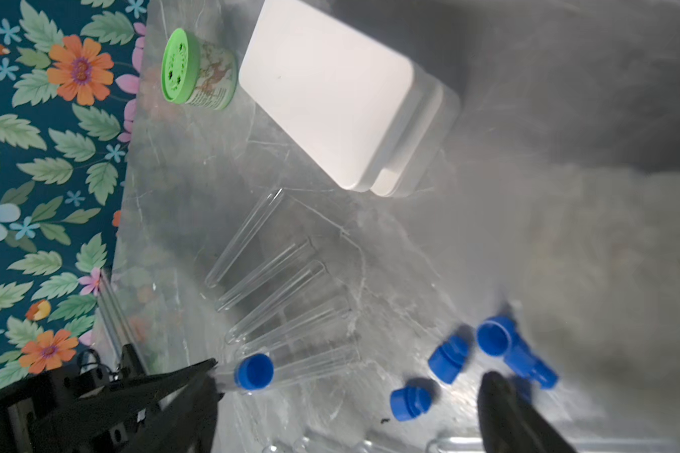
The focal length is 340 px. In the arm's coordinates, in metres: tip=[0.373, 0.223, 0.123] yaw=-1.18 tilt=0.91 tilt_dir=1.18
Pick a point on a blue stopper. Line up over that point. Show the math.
Blue stopper: at (448, 361)
Spot straight below the gripper: (470, 333)
Error right in the image ≈ -0.014 m
Error up in the image ≈ -0.017 m
Image right, in the arm's axes = (cos(yaw), sin(yaw)) = (cos(-1.18), sin(-1.18)) = (0.381, -0.925)
Image up, in the arm's axes = (-sin(yaw), cos(yaw)) = (0.925, 0.381)
Move = error right · image right + error up · image up = -0.014 · (0.381, -0.925) + (-0.017) · (0.925, 0.381) = (-0.021, 0.006) m
New position = tip + move = (0.373, 0.223) + (-0.021, 0.006) = (0.352, 0.229) m
Length of the move = √((-0.021)² + 0.006²) = 0.022 m
Lined up before moving (within 0.02 m)? 0.022 ≥ 0.02, so no
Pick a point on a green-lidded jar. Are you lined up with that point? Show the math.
Green-lidded jar: at (199, 79)
Spot straight below the gripper: (470, 333)
Error right in the image ≈ -0.242 m
Error up in the image ≈ 0.186 m
Image right, in the arm's axes = (cos(yaw), sin(yaw)) = (cos(-1.18), sin(-1.18)) = (0.381, -0.925)
Image up, in the arm's axes = (-sin(yaw), cos(yaw)) = (0.925, 0.381)
Move = error right · image right + error up · image up = -0.242 · (0.381, -0.925) + 0.186 · (0.925, 0.381) = (0.080, 0.295) m
New position = tip + move = (0.373, 0.223) + (0.080, 0.295) = (0.453, 0.518) m
Length of the move = √(0.080² + 0.295²) = 0.306 m
Lined up (within 0.02 m)? 0.306 ≥ 0.02, so no
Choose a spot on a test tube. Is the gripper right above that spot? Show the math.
Test tube: at (270, 201)
Spot straight below the gripper: (470, 333)
Error right in the image ≈ -0.181 m
Error up in the image ≈ 0.075 m
Image right, in the arm's axes = (cos(yaw), sin(yaw)) = (cos(-1.18), sin(-1.18)) = (0.381, -0.925)
Image up, in the arm's axes = (-sin(yaw), cos(yaw)) = (0.925, 0.381)
Move = error right · image right + error up · image up = -0.181 · (0.381, -0.925) + 0.075 · (0.925, 0.381) = (0.000, 0.196) m
New position = tip + move = (0.373, 0.223) + (0.000, 0.196) = (0.373, 0.419) m
Length of the move = √(0.000² + 0.196²) = 0.196 m
Lined up (within 0.02 m)? 0.196 ≥ 0.02, so no
